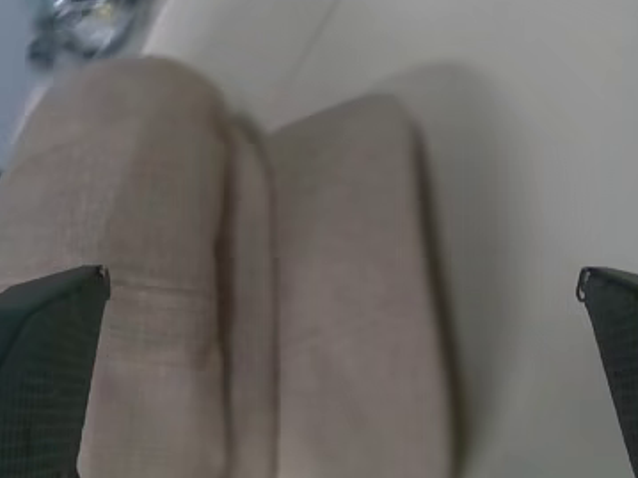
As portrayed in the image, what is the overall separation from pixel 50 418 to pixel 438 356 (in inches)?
5.90

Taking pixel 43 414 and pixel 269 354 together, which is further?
pixel 269 354

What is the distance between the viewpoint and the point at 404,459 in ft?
0.70

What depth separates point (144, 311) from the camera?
204mm

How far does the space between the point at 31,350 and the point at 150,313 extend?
0.13 meters

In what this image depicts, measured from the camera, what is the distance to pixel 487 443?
0.649ft

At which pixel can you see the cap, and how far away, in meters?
[230, 409], 0.217 meters

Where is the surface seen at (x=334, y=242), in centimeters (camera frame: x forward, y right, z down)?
(23.2, 0.5, 0.1)

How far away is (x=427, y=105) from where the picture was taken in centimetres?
24.5

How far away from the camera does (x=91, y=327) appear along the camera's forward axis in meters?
0.10

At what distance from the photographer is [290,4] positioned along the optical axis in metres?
0.34

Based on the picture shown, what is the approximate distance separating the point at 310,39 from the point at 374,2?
45mm

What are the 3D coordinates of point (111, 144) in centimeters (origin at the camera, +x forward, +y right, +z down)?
(22.3, -6.7, -3.1)

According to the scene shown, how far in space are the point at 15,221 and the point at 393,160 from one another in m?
0.13

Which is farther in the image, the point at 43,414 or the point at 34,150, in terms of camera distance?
the point at 34,150

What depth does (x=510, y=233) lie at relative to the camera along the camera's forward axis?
0.20 m

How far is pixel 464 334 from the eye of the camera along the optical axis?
21.2cm
